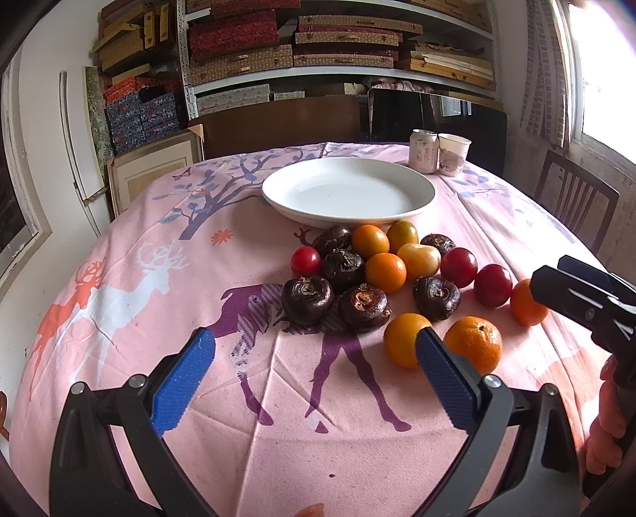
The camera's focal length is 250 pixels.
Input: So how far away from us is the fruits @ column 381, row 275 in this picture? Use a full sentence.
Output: The fruits @ column 381, row 275 are at a depth of 20 centimeters.
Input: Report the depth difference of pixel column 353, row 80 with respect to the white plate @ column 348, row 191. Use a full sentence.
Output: The depth gap between the white plate @ column 348, row 191 and the farther pixel column 353, row 80 is 72 centimeters.
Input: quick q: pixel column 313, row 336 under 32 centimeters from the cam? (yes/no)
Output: yes
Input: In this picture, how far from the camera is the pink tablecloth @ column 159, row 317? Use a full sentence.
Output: The estimated depth of the pink tablecloth @ column 159, row 317 from the camera is 20 centimeters.
